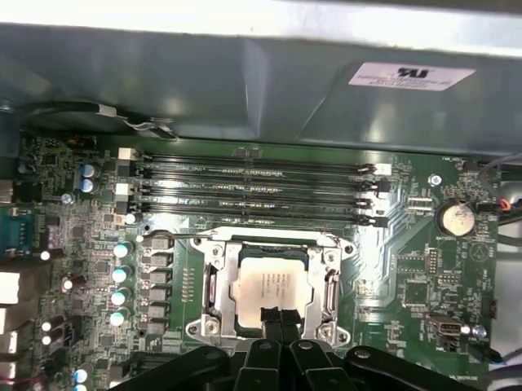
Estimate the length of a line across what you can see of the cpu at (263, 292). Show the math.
True size ≈ 5.0 cm
Edge pixels: (231, 294), (311, 290)
Apparent size = √((311 − 231)² + (294 − 290)²) = 80 px
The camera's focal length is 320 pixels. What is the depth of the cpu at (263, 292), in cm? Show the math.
Distance from the camera = focal length × true size ÷ apparent size = 320 × 5.0 ÷ 80 = 20.0 cm
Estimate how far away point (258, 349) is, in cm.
10.8
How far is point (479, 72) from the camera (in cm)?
8.7
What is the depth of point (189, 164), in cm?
20.3
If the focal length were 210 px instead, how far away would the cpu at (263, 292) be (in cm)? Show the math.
Distance from the camera = focal length × true size ÷ apparent size = 210 × 5.0 ÷ 80 = 13.1 cm
